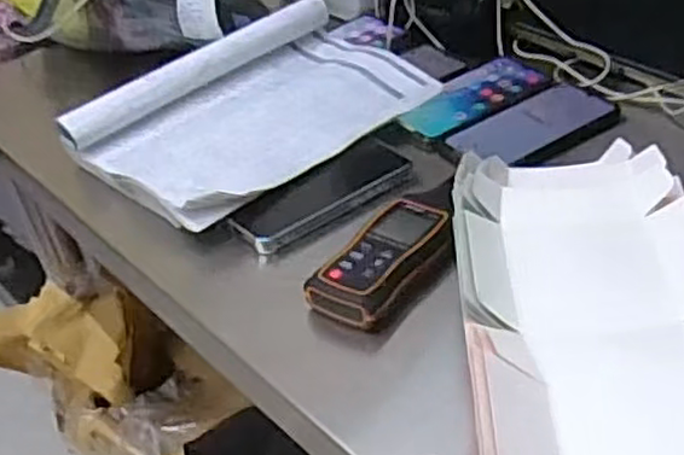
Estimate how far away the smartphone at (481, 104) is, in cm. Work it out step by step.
Edge pixels: (407, 132), (535, 67)
True size across the view: about 14.2 cm
Apparent size = sqrt((535 - 407)^2 + (132 - 67)^2) = 144 px
Focal length: about 810 px
Distance from the camera = focal length * true size / apparent size = 810 * 14.2 / 144 = 79.9 cm
